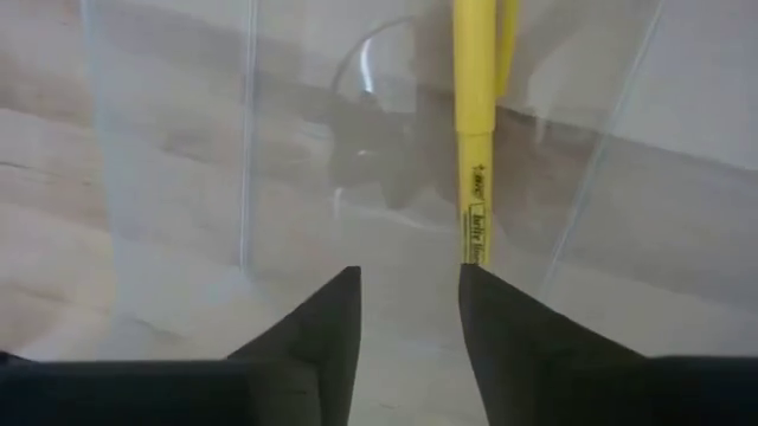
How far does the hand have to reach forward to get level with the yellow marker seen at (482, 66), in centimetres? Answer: 1.8 centimetres.
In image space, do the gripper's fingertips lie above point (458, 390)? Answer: Yes.
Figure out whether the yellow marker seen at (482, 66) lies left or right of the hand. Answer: Right.
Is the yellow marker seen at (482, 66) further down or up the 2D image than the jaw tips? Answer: Up.
